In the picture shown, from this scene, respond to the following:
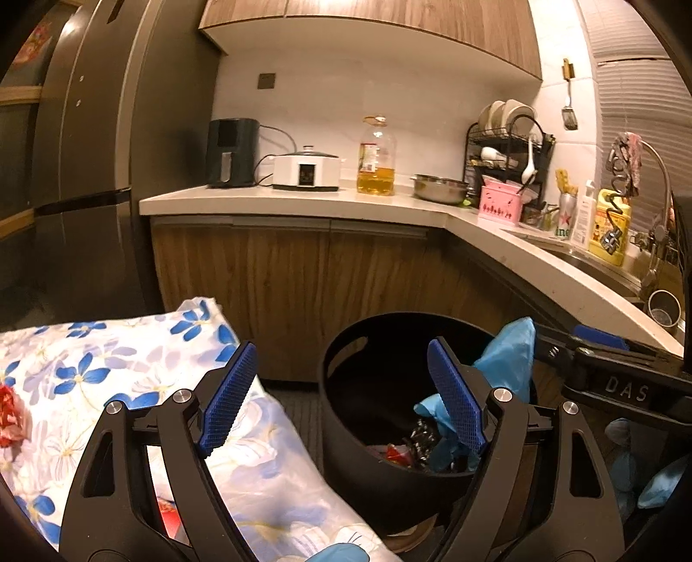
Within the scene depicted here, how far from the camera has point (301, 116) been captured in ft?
3.55

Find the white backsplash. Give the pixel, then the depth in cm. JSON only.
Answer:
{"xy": [329, 100], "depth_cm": 106.1}

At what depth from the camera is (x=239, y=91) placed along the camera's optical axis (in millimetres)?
1003

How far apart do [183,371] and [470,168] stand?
4.627 ft

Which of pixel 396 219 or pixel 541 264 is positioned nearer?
pixel 541 264

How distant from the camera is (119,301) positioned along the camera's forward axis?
0.66m

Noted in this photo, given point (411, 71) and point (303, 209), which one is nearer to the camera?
point (303, 209)

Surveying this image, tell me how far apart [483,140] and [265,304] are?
3.959 feet

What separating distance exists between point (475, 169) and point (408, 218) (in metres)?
0.69

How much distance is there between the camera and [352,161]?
117.7 cm

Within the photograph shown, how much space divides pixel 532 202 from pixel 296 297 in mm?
1038

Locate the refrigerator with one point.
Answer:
(87, 173)

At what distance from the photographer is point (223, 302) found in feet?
2.69

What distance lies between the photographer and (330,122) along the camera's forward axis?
1104 mm

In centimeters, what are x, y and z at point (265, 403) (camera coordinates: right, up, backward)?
(-8.7, -14.3, -26.0)

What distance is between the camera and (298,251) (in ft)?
2.52

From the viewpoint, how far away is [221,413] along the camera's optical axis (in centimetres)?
7.3

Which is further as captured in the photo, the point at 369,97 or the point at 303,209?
the point at 369,97

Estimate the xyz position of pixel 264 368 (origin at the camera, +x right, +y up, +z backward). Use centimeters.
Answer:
(-30.9, -36.5, -94.9)
